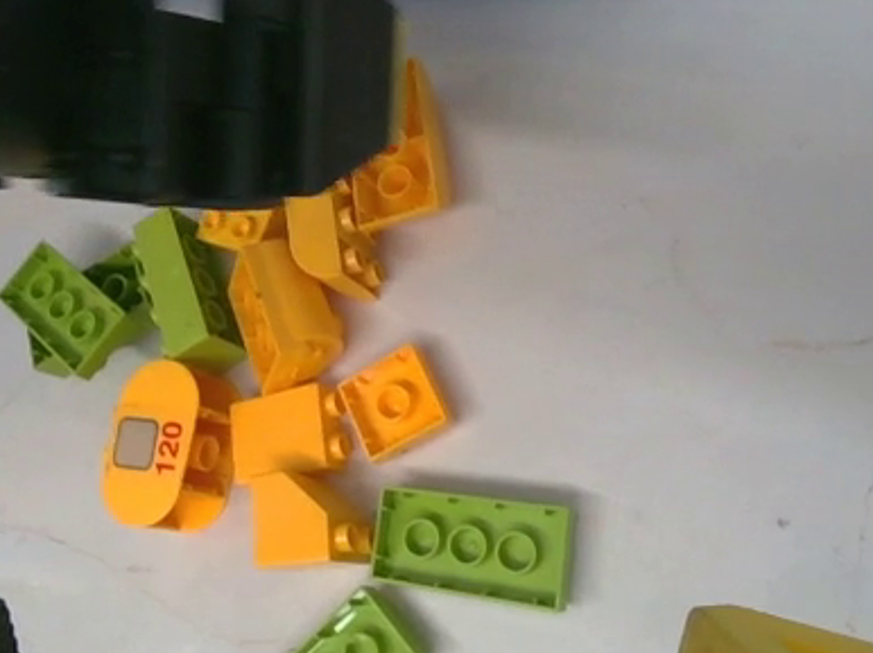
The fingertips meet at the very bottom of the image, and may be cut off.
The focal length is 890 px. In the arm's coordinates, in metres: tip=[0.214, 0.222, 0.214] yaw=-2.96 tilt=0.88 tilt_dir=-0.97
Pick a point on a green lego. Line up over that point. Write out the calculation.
Green lego: pixel (182, 279)
Where the gripper would land: (642, 624)
Error right in the image ≈ -0.154 m
Error up in the image ≈ 0.127 m
Image right, in the arm's axes = (cos(yaw), sin(yaw)) = (cos(-2.96), sin(-2.96)) = (-0.984, -0.181)
Image up, in the arm's axes = (-sin(yaw), cos(yaw)) = (0.181, -0.984)
Move = error right * image right + error up * image up = -0.154 * (-0.984, -0.181) + 0.127 * (0.181, -0.984) = (0.175, -0.097) m
New position = tip + move = (0.214, 0.222) + (0.175, -0.097) = (0.389, 0.125) m
Length of the move = sqrt(0.175^2 + (-0.097)^2) = 0.200 m
Lined up before the move (within 0.02 m)? 0.200 >= 0.02, so no
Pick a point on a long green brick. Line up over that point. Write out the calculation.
Long green brick: pixel (75, 324)
Where the gripper would land: (642, 624)
Error right in the image ≈ -0.206 m
Error up in the image ≈ 0.115 m
Image right, in the arm's axes = (cos(yaw), sin(yaw)) = (cos(-2.96), sin(-2.96)) = (-0.984, -0.181)
Image up, in the arm's axes = (-sin(yaw), cos(yaw)) = (0.181, -0.984)
Move = error right * image right + error up * image up = -0.206 * (-0.984, -0.181) + 0.115 * (0.181, -0.984) = (0.224, -0.076) m
New position = tip + move = (0.214, 0.222) + (0.224, -0.076) = (0.438, 0.146) m
Length of the move = sqrt(0.224^2 + (-0.076)^2) = 0.237 m
Lined up before the move (within 0.02 m)? 0.237 >= 0.02, so no
